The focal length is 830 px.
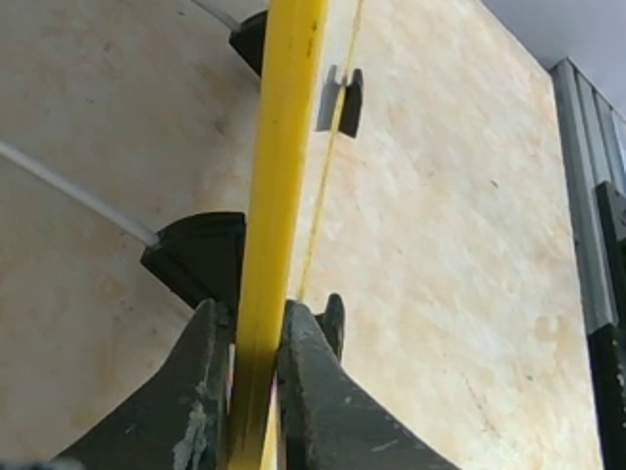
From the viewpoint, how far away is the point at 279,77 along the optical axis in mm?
94

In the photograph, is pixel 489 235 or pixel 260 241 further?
pixel 489 235

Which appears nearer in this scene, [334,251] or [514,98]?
[334,251]

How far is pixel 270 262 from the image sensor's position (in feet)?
0.363

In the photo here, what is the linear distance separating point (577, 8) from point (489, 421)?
1.851ft

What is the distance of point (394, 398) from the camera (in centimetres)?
33.4

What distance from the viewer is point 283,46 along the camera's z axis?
9.2cm

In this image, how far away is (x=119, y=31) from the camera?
1.075 feet

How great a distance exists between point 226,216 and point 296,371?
0.512 feet

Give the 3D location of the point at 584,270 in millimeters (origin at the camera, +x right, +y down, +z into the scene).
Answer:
(189, 24, 594)

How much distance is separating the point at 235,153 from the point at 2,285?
138 mm

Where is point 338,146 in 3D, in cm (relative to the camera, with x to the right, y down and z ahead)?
(1.2, -4.4, 41.3)

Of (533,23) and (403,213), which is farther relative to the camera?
(533,23)

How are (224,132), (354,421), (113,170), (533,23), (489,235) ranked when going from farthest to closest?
1. (533,23)
2. (489,235)
3. (224,132)
4. (113,170)
5. (354,421)

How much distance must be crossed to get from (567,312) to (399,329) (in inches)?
7.28

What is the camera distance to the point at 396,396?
33.7 centimetres

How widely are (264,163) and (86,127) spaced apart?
199mm

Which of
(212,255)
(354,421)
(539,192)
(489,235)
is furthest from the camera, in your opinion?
(539,192)

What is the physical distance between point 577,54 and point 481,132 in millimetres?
337

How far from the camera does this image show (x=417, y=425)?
0.336 m

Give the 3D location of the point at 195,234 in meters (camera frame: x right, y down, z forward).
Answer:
(-0.038, 0.000, 0.263)

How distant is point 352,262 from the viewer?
36.4cm

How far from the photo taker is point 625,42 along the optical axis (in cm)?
83.3
